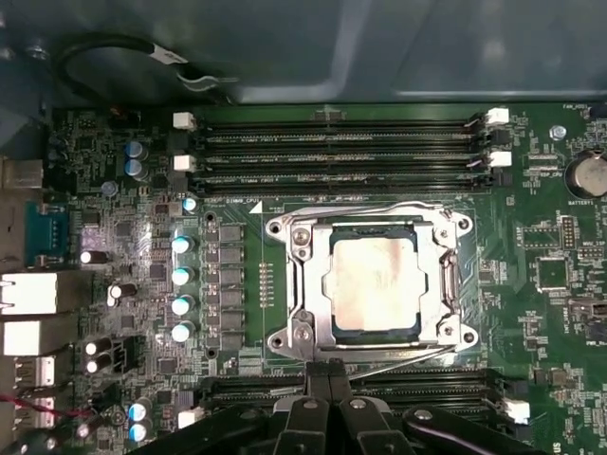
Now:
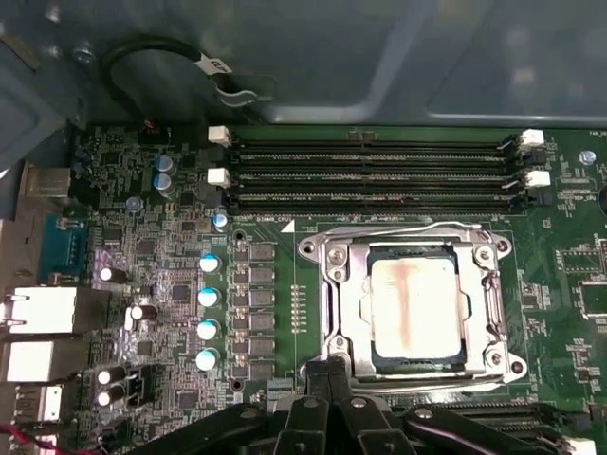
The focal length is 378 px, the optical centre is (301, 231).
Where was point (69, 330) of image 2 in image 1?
[53, 311]
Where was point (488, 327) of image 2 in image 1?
[444, 301]
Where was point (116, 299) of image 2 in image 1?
[99, 277]
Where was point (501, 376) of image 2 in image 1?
[453, 346]
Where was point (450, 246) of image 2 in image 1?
[411, 226]
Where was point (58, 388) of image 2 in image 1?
[51, 358]
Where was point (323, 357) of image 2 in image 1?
[289, 330]
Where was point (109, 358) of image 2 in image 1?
[96, 330]
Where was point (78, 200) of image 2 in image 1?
[53, 189]
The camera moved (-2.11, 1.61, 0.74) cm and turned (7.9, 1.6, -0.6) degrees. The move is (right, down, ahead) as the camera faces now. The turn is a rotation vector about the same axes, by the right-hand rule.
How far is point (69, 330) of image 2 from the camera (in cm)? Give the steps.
Same point in image 1: (53, 311)
Lens distortion: small
Corrected for the turn = (53, 311) rotated by (-7.9, -1.6, 0.6) degrees = (26, 367)
Shift in x = 26 − 69 = -43 px
Pixels from centre = 26 − 301 = -275 px
Depth = (focal length × move right − pixels from centre × move ahead) ÷ shift = (378 × (-2.11) − (-275) × 0.74) ÷ (-43) = (-797.58 − (-203.5)) ÷ (-43) = -594.08 ÷ (-43) = 13.8 cm
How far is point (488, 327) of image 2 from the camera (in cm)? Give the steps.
Same point in image 1: (444, 301)
Lens distortion: small
Corrected for the turn = (444, 301) rotated by (-7.9, -1.6, 0.6) degrees = (436, 357)
Shift in x = 436 − 488 = -52 px
Pixels from centre = 436 − 301 = 135 px
Depth = (focal length × move right − pixels from centre × move ahead) ÷ shift = (378 × (-2.11) − 135 × 0.74) ÷ (-52) = (-797.58 − 99.9) ÷ (-52) = -897.48 ÷ (-52) = 17.3 cm
